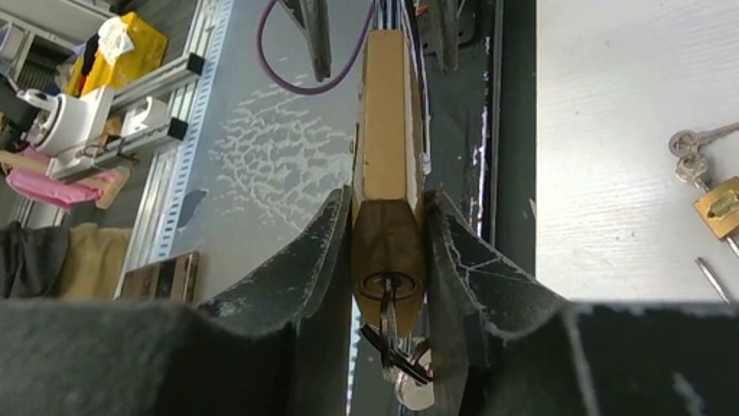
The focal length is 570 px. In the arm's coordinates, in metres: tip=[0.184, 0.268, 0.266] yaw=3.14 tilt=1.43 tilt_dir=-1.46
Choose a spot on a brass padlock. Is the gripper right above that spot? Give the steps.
Brass padlock: pixel (731, 207)
Where the gripper would land: (663, 327)
Offset right in the picture ≈ 0.052 m
Offset up in the picture ≈ 0.059 m
Picture right, in the arm's axes = (cos(yaw), sin(yaw)) = (cos(3.14), sin(3.14)) = (-1.000, 0.002)
Picture up, in the arm's axes = (-sin(yaw), cos(yaw)) = (-0.002, -1.000)
Move = offset right × picture right + offset up × picture up = 0.052 × (-1.000, 0.002) + 0.059 × (-0.002, -1.000) = (-0.052, -0.059) m
Goal = tip + move = (0.184, 0.268) + (-0.052, -0.059) = (0.132, 0.209) m
Length of the move = √((-0.052)² + (-0.059)²) = 0.079 m
Lined up (within 0.02 m)? 0.079 ≥ 0.02, so no
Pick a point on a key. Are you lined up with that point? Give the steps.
Key: pixel (684, 142)
Where the gripper would land: (663, 327)
Offset right in the picture ≈ 0.037 m
Offset up in the picture ≈ 0.109 m
Picture right, in the arm's axes = (cos(yaw), sin(yaw)) = (cos(3.14), sin(3.14)) = (-1.000, 0.002)
Picture up, in the arm's axes = (-sin(yaw), cos(yaw)) = (-0.002, -1.000)
Move = offset right × picture right + offset up × picture up = 0.037 × (-1.000, 0.002) + 0.109 × (-0.002, -1.000) = (-0.037, -0.109) m
Goal = tip + move = (0.184, 0.268) + (-0.037, -0.109) = (0.147, 0.159) m
Length of the move = √((-0.037)² + (-0.109)²) = 0.115 m
Lined up (within 0.02 m)? 0.115 ≥ 0.02, so no
